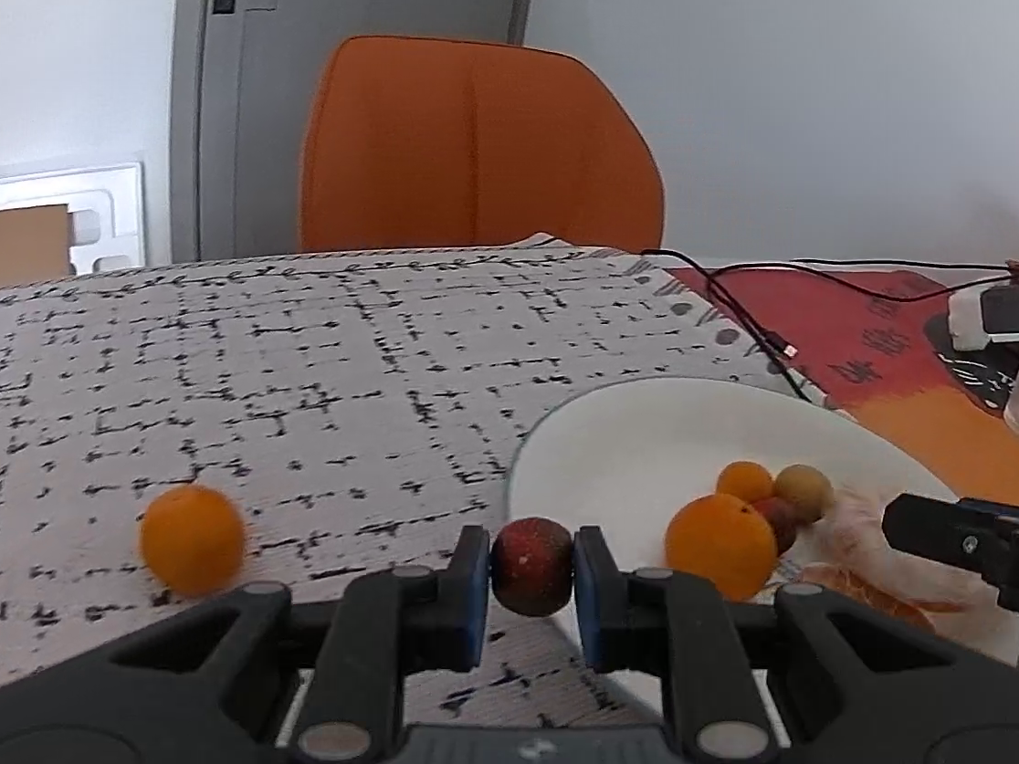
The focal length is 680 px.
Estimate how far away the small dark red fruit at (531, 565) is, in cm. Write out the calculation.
True span ≈ 2.0 cm
Opposite edges: (531, 518), (531, 616)
Span in the image = 616 - 518 = 98 px
Distance = focal length × true span / span in the image = 680 × 2.0 / 98 = 13.9 cm
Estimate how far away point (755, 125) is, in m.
1.028
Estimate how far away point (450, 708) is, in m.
0.187
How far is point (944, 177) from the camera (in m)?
0.745
